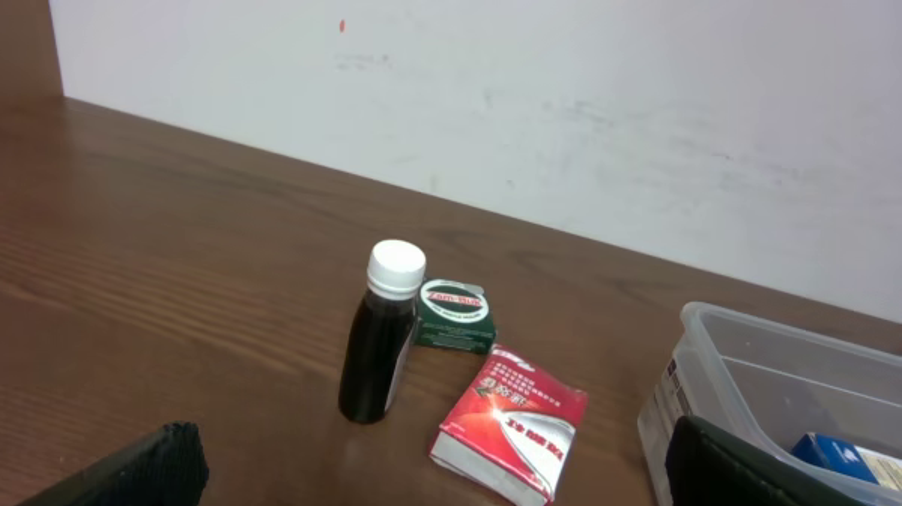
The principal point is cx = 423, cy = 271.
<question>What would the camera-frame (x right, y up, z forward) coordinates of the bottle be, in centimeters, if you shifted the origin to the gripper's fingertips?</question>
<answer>-2.4, -0.4, 17.1</answer>
